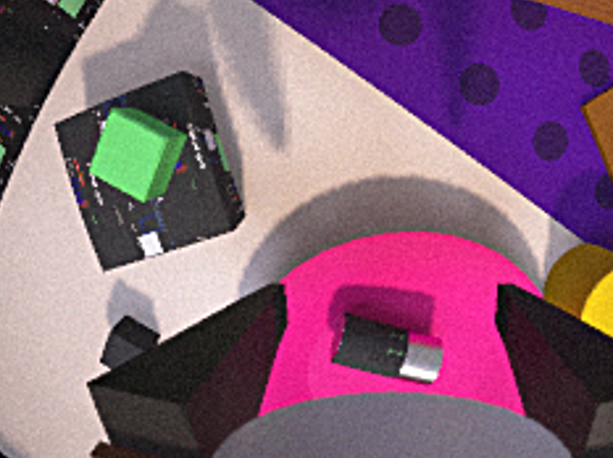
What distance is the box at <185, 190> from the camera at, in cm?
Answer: 19.0
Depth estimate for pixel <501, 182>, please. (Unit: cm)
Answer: 21.7
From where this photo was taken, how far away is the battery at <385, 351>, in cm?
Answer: 20.6
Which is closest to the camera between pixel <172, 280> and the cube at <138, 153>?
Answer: cube at <138, 153>
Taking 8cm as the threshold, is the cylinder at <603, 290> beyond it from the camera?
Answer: yes
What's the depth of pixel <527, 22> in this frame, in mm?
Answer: 195
